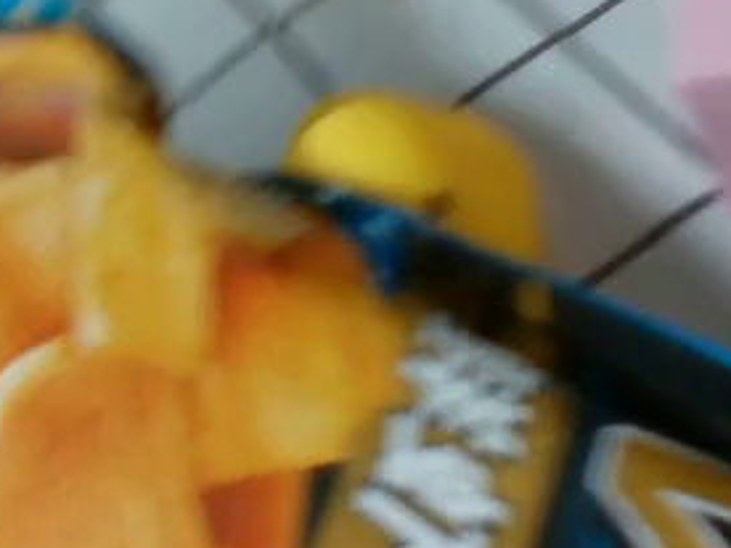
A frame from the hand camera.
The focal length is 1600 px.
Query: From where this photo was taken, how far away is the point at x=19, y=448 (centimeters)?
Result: It's roughly 20.3 cm from the lens.
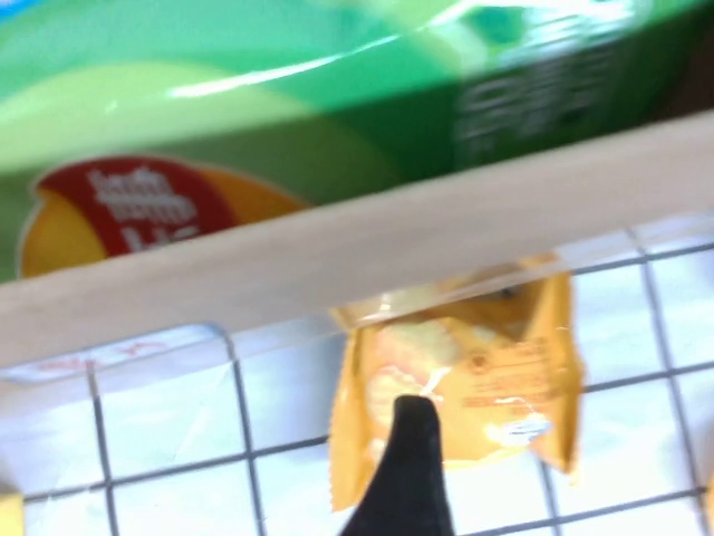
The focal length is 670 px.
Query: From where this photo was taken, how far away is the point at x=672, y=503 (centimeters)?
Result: It's roughly 22.9 cm from the lens.
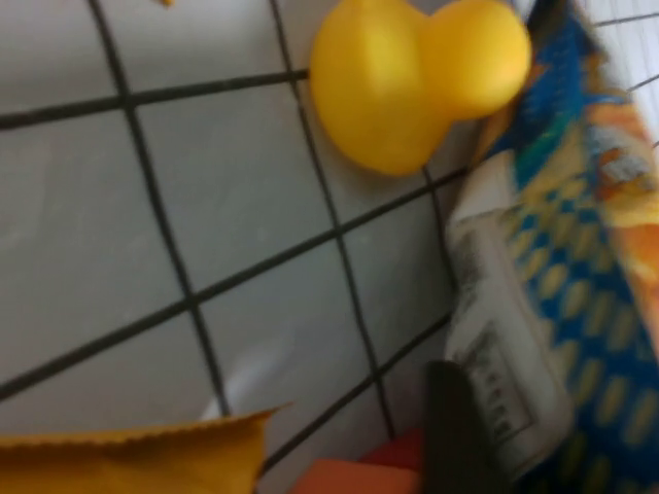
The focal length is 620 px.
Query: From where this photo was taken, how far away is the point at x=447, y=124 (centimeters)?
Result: It's roughly 15.9 cm from the lens.
